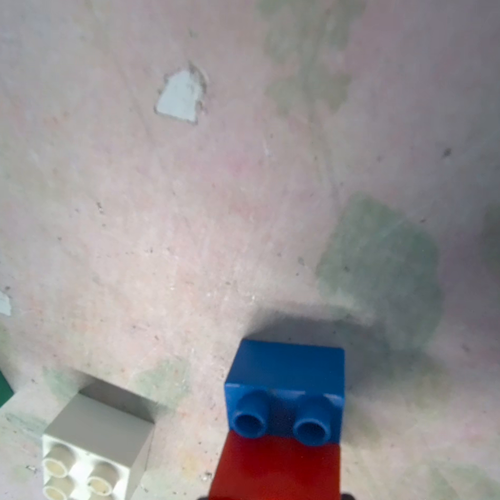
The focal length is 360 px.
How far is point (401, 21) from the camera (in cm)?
6.9
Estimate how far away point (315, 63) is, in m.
0.074
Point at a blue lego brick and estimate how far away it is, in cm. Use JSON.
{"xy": [284, 386], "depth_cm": 9.1}
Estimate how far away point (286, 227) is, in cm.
9.1
